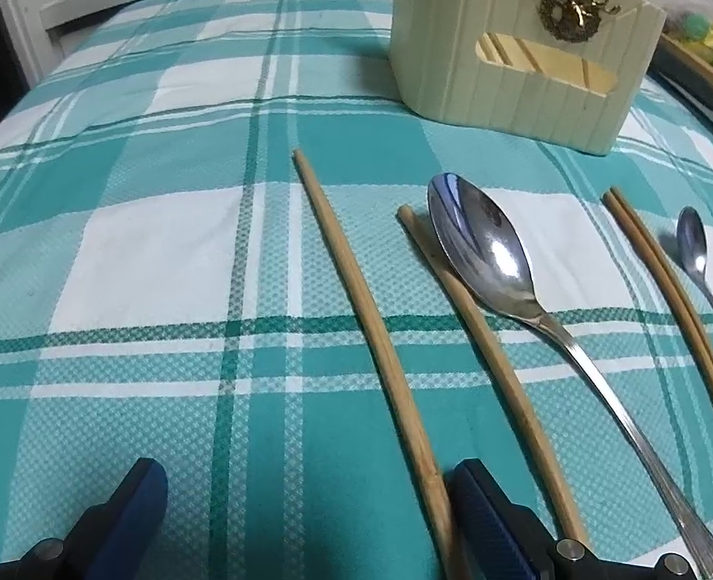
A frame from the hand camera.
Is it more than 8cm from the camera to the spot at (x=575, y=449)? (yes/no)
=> Yes.
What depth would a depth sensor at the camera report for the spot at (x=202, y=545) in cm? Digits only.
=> 9.3
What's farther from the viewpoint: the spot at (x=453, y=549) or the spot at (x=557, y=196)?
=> spot at (x=557, y=196)
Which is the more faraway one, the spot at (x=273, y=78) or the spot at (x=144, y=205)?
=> spot at (x=273, y=78)
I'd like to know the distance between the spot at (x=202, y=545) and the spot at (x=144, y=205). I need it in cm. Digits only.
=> 15.3
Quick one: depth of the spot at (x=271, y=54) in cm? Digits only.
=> 29.8
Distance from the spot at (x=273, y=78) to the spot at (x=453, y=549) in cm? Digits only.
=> 29.3
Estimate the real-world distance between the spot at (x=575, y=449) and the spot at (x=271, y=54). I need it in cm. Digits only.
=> 33.7
